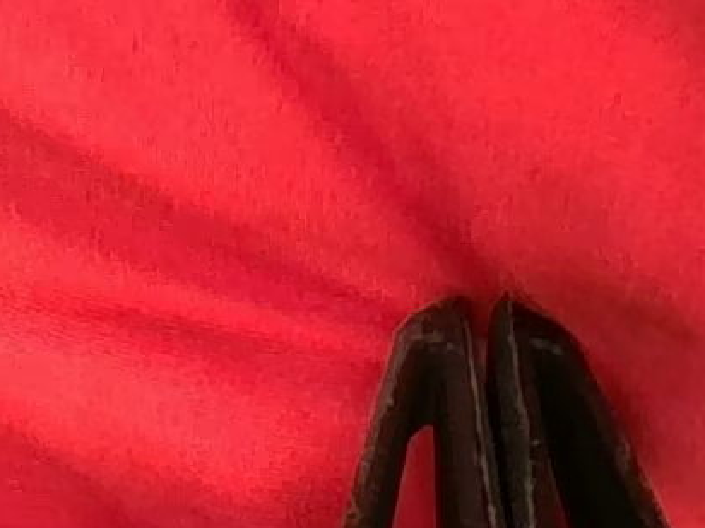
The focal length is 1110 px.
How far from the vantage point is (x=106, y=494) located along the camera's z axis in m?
0.147

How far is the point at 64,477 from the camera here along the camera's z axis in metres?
0.147

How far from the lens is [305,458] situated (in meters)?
0.134

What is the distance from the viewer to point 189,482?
5.54 inches

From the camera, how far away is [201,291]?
13.2cm

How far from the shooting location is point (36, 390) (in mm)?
141
